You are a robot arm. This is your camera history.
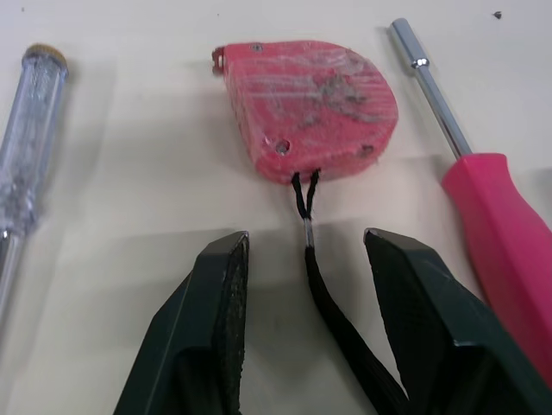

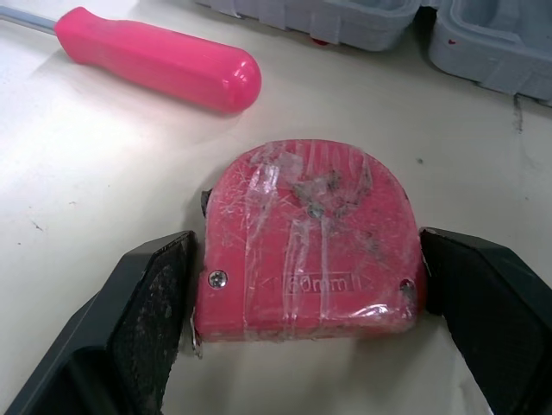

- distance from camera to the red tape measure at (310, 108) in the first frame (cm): 11.6
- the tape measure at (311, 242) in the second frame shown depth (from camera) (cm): 8.5
